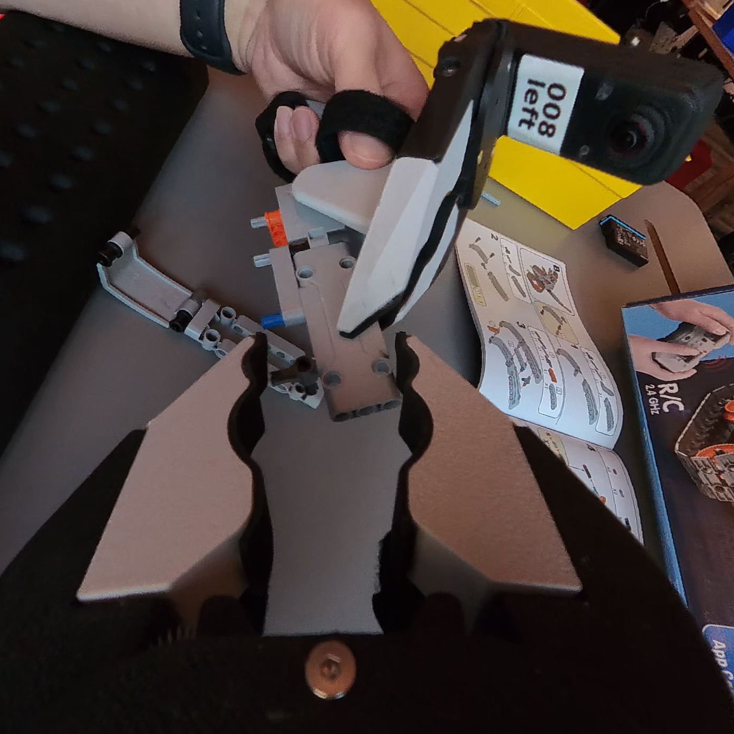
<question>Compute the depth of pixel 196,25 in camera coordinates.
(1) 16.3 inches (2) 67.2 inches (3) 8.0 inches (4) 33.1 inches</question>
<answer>3</answer>
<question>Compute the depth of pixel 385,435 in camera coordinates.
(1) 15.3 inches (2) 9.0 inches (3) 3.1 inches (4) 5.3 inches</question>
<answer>2</answer>
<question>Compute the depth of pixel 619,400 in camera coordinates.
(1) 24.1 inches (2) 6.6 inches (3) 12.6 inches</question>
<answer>3</answer>
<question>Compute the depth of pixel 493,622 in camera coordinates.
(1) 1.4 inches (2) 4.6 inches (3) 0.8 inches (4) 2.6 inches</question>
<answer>4</answer>
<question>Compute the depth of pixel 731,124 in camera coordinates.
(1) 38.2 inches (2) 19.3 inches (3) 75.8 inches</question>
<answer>3</answer>
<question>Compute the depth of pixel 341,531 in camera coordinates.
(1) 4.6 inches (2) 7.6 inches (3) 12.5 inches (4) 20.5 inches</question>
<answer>2</answer>
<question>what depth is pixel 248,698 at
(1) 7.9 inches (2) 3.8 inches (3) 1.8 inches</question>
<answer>3</answer>
